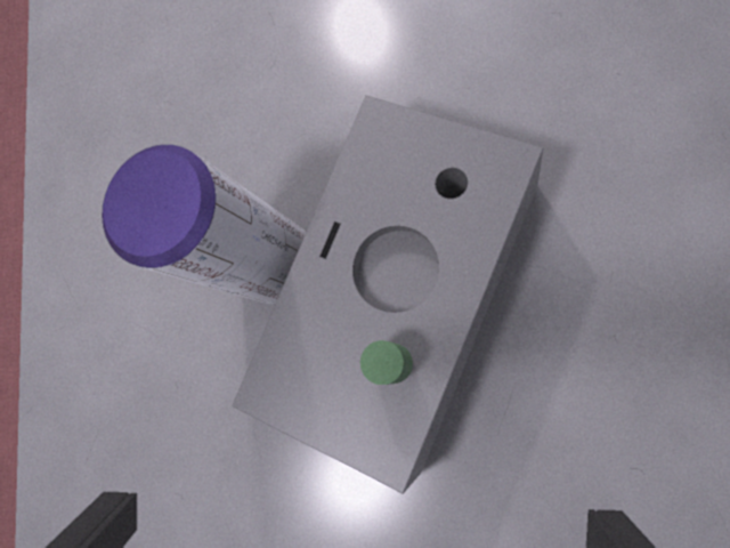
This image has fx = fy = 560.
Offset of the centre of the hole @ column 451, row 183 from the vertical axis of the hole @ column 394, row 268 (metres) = 0.05 m
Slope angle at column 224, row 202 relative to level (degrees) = 90°
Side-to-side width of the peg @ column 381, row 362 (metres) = 0.02 m
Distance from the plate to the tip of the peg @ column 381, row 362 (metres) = 0.03 m
